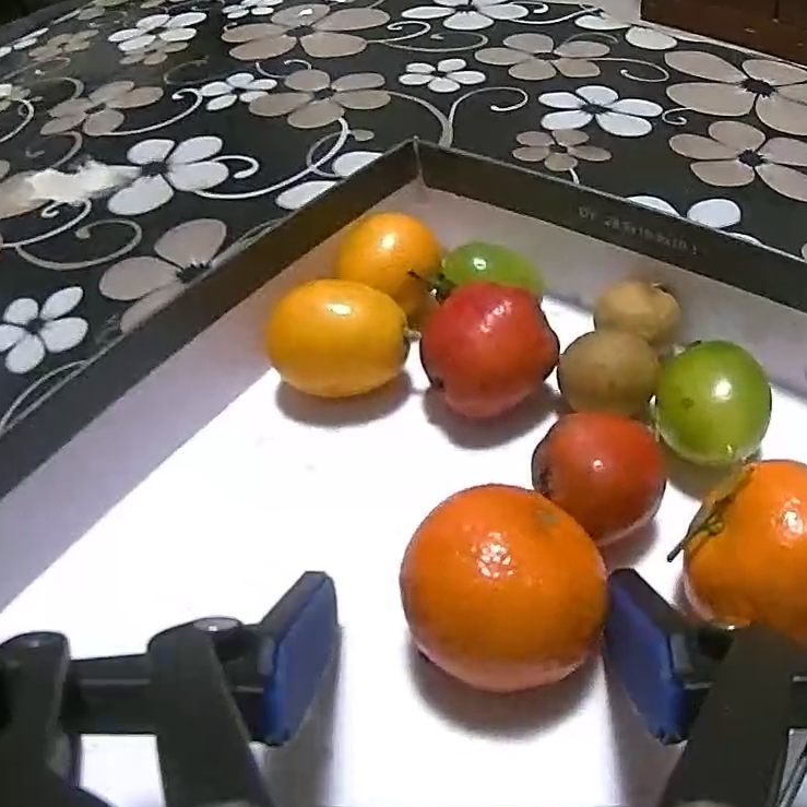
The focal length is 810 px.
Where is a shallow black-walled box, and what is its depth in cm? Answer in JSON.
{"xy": [686, 235], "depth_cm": 21.9}
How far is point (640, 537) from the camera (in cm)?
19.2
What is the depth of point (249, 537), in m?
0.196
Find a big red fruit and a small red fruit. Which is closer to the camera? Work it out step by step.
Big red fruit: at (489, 346), depth ≈ 20.3 cm
Small red fruit: at (601, 475), depth ≈ 17.2 cm
Depths: 17.2 < 20.3
Answer: small red fruit
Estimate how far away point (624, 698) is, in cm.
16.2
